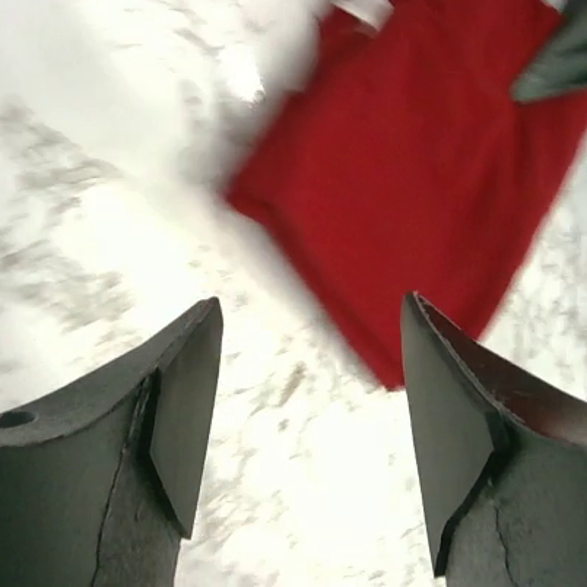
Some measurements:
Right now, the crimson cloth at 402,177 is 7.0 inches from the gripper tips.
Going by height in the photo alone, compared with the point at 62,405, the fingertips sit higher.
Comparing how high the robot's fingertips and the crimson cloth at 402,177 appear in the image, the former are lower.
